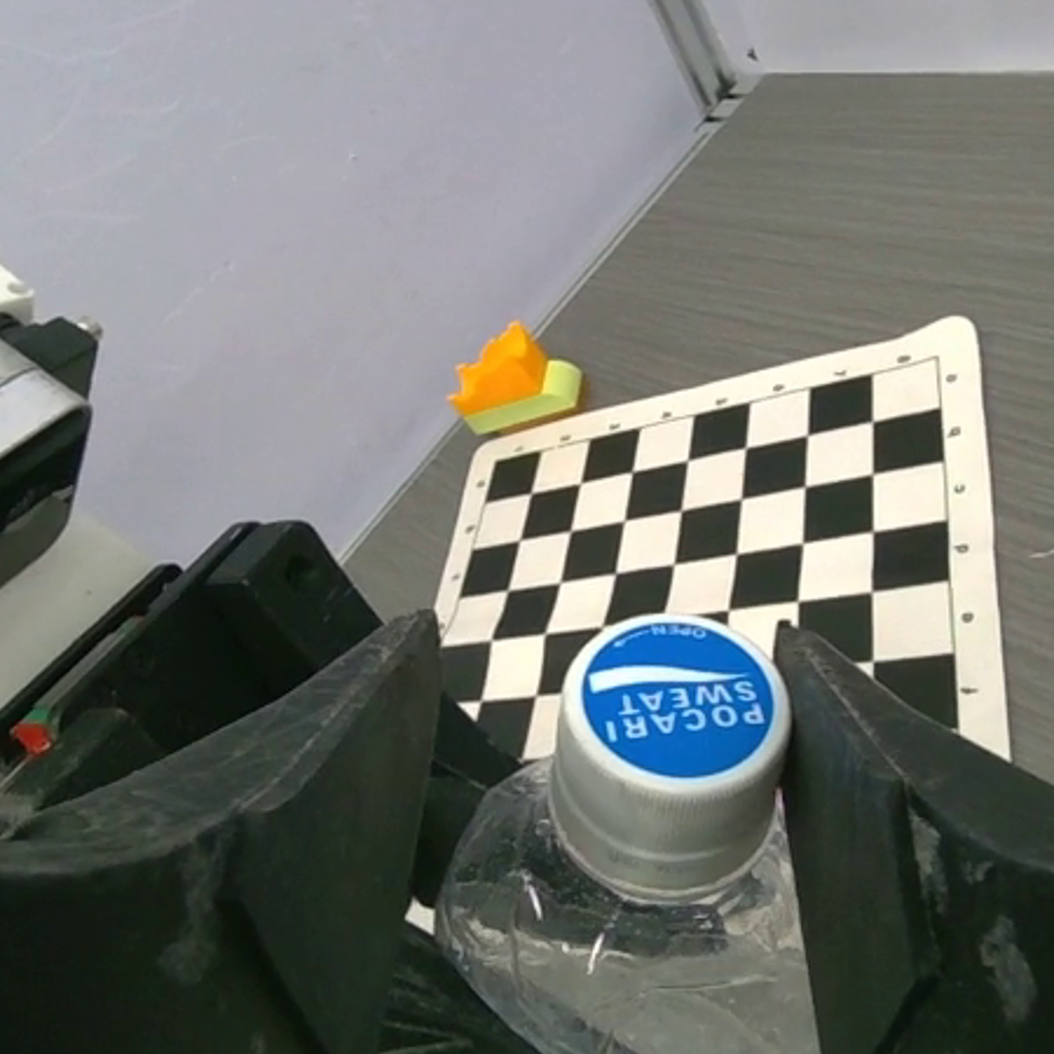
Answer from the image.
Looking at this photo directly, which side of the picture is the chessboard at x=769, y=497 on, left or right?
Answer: right
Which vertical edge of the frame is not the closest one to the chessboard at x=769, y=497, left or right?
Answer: left
